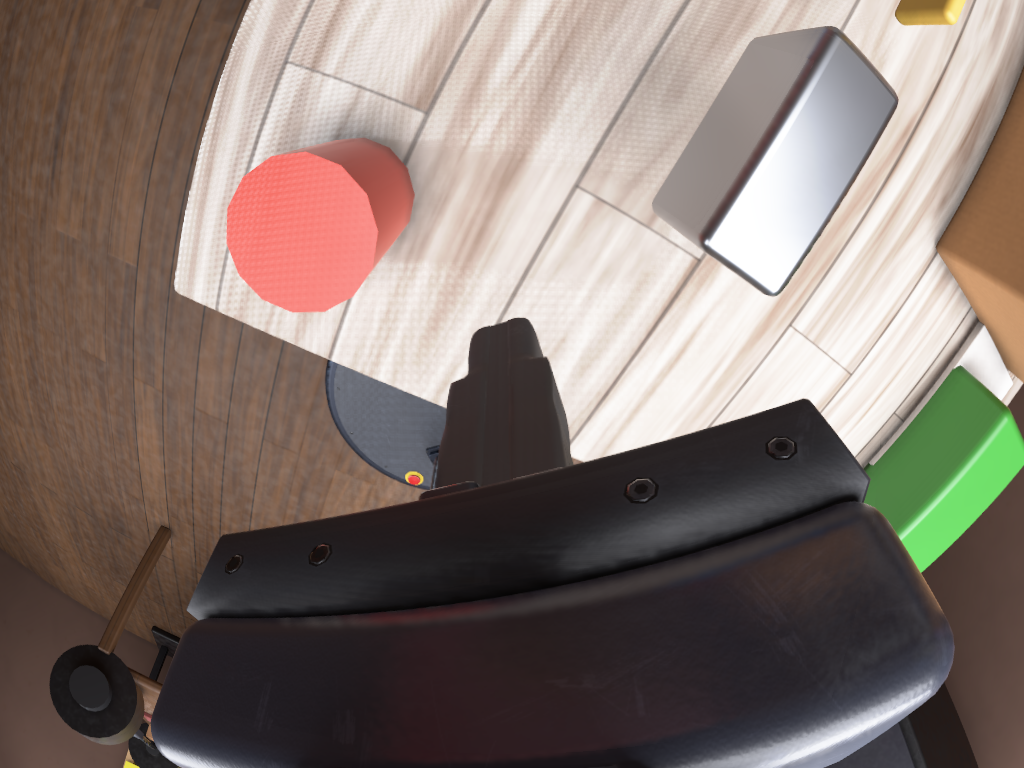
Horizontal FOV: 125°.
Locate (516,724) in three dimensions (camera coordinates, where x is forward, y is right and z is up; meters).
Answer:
(0.038, 0.000, -0.034)

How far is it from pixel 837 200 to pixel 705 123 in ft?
0.301

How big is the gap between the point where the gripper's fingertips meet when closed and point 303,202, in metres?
0.191

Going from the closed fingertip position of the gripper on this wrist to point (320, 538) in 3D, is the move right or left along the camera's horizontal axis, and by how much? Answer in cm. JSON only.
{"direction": "left", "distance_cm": 3.1}

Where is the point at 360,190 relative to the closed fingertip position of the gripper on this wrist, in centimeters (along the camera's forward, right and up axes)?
(10.0, -8.9, 10.4)

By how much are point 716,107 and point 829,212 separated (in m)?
0.093

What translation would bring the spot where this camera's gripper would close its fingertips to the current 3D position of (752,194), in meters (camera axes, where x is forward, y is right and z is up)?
(0.027, 0.110, 0.074)

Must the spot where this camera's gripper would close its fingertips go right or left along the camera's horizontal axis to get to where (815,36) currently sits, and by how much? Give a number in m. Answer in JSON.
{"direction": "right", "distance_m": 0.144}

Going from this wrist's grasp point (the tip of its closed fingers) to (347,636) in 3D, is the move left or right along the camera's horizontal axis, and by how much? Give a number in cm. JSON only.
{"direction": "left", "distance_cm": 2.0}

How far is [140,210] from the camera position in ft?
3.277

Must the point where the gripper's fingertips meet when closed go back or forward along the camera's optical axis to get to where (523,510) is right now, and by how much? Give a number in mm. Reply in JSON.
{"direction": "back", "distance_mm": 91}

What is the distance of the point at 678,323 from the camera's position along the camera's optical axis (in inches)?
17.73

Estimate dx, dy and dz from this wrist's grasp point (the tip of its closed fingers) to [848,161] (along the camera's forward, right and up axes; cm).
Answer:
(1.4, 16.5, 9.6)

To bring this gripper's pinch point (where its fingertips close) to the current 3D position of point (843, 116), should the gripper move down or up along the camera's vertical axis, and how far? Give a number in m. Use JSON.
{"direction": "up", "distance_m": 0.114}

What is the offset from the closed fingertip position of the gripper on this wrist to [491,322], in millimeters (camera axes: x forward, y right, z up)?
(292, -19, 47)

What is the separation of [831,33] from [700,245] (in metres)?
0.130

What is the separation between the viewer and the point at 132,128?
86.6cm

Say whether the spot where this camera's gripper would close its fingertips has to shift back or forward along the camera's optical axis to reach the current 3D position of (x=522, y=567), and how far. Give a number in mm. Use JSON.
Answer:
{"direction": "back", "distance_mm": 100}

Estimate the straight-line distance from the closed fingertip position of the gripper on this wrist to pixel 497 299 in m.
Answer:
0.288

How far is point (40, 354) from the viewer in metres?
1.227
